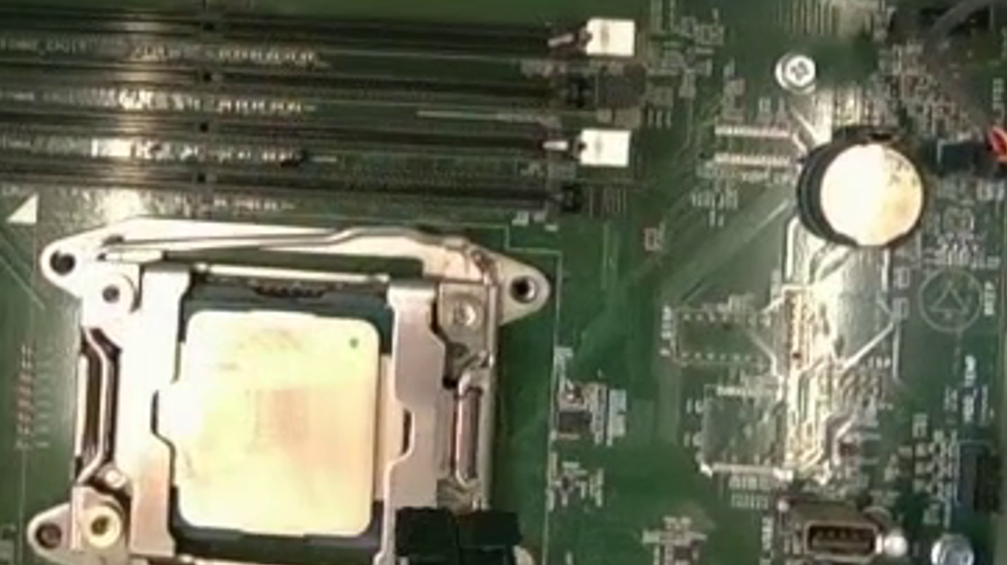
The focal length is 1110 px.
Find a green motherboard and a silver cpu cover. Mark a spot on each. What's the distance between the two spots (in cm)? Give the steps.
Green motherboard: at (741, 413), depth ≈ 22.0 cm
Silver cpu cover: at (285, 385), depth ≈ 21.6 cm
Gap in the image plane ≈ 9.1 cm
Depth gap = 22.0 − 21.6 = 0.4 cm
Distance = √(gap in the image plane² + depth gap²) = √(9.1² + 0.4²) = 9.1 cm
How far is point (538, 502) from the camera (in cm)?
22.1
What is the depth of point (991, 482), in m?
0.214
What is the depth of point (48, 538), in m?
0.226
